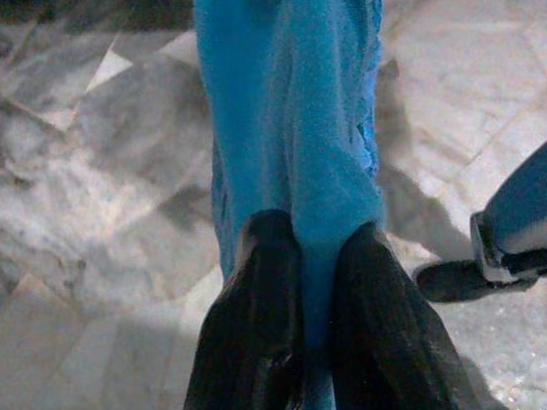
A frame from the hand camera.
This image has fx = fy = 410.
depth check: the cloth at pixel (293, 121) beyond point (85, 250)? Return a boolean.
Answer:
false
Is point (336, 355) out past 10 centimetres from the camera? Return a boolean.
Answer:
false
What's the camera depth reading for point (93, 244)? Give it in cm.
Answer:
about 87.0 centimetres
Estimate the camera's range to point (82, 383). Give it in cm.
Answer:
about 76.5 centimetres
What's the depth to point (177, 240)? Give it in cm.
Answer:
about 82.8 centimetres
Between point (496, 57) and point (82, 383), what's the distance? Give it in cm.
Answer:
about 106.8 centimetres
